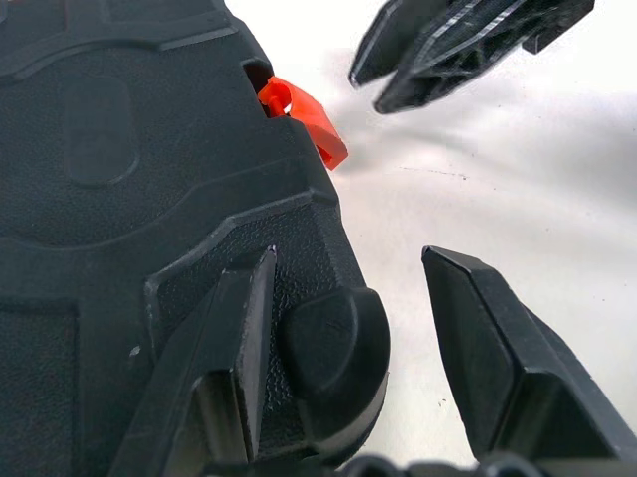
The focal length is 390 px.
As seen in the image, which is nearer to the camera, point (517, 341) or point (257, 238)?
point (517, 341)

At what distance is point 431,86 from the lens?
13.8 centimetres

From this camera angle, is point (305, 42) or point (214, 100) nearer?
point (214, 100)

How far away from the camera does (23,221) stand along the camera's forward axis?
109 mm

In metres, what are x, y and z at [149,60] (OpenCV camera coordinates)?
(-0.064, -0.068, 0.147)

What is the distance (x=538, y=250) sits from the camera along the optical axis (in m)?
0.170

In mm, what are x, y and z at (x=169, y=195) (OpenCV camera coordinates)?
(-43, -13, 113)

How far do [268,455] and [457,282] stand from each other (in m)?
0.055

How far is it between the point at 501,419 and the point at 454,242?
0.114m

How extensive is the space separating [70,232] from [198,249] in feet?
0.123

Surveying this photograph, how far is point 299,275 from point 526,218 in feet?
0.428

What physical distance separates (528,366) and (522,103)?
0.687ft

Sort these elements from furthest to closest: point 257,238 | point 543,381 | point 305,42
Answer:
point 305,42, point 257,238, point 543,381

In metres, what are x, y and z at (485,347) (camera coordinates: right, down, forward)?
(0.030, 0.020, 0.070)

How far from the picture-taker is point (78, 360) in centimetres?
8.9

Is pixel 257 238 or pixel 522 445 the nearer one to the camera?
pixel 522 445

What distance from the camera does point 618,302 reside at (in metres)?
0.156

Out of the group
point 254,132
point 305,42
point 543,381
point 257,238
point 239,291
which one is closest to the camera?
point 543,381

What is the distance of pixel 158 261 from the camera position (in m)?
0.102

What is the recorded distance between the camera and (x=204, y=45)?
0.152m

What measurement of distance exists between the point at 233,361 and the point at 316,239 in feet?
0.161

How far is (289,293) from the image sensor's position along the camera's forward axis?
9.8 centimetres

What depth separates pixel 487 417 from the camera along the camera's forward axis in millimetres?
70
